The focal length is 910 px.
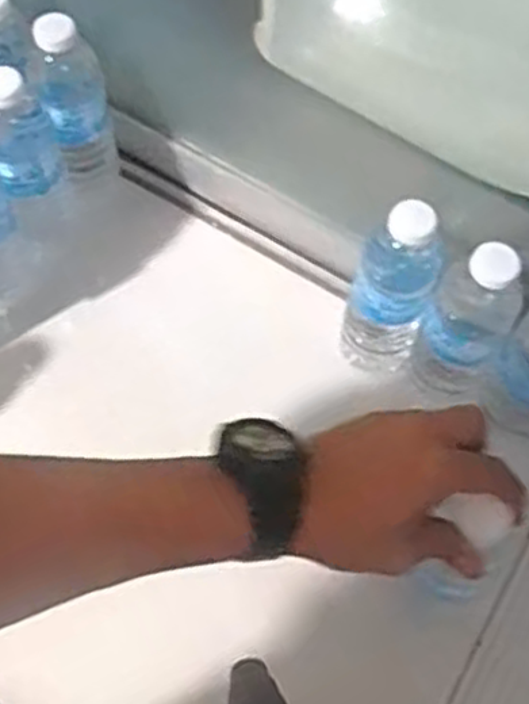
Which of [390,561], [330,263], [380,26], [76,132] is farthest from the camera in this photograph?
[330,263]

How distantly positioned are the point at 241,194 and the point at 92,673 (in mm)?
413

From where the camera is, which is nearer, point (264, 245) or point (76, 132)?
point (76, 132)

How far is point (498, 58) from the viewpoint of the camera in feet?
1.75

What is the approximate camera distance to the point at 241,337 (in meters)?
0.81

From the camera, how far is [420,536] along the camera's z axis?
0.52 m

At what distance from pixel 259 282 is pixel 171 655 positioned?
1.037 ft

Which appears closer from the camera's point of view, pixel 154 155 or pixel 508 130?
pixel 508 130

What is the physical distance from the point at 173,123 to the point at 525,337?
0.36 metres

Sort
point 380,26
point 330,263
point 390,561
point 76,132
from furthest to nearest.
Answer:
1. point 330,263
2. point 76,132
3. point 380,26
4. point 390,561

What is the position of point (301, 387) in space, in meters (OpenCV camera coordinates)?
(0.032, 0.030, 0.798)

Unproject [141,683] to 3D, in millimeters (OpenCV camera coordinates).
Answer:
(-91, 243, 693)

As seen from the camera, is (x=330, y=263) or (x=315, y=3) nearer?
(x=315, y=3)

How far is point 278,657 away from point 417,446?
27.7cm

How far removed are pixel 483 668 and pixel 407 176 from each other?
0.39 m

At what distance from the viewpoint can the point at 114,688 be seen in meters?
0.69

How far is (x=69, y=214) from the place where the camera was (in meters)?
0.84

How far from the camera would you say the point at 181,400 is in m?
0.80

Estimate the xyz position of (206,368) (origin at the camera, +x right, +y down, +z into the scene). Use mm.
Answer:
(-51, 14, 805)

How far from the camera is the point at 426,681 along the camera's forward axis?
69.8 centimetres

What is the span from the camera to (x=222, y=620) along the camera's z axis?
0.71 meters

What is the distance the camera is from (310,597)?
712 mm

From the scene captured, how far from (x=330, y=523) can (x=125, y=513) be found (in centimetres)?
10.7
